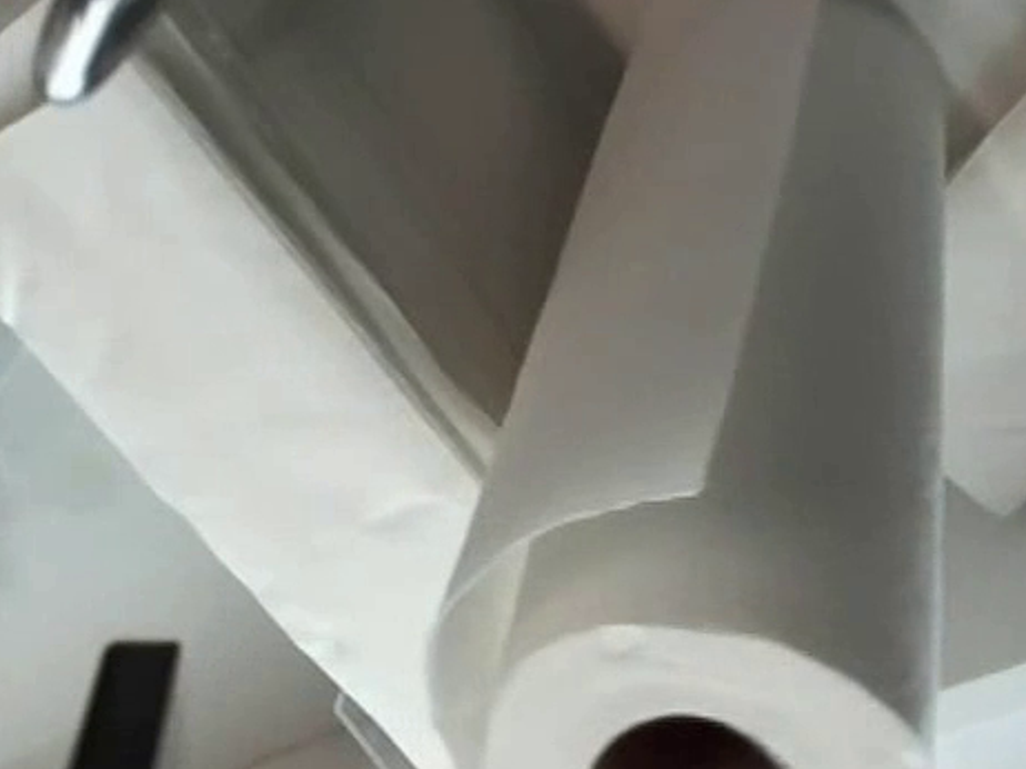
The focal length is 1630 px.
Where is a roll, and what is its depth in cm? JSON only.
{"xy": [687, 625], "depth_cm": 27.6}
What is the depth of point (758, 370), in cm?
30.2
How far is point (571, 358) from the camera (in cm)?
32.8
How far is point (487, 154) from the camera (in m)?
0.433
